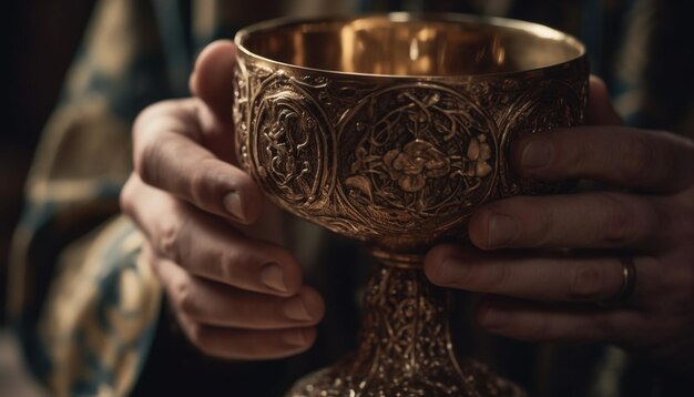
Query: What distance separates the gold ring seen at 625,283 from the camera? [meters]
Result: The depth is 0.566 m.
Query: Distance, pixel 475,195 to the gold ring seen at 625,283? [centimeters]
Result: Estimated: 11.0 cm.
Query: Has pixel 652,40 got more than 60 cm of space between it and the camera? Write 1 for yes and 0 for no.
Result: 1
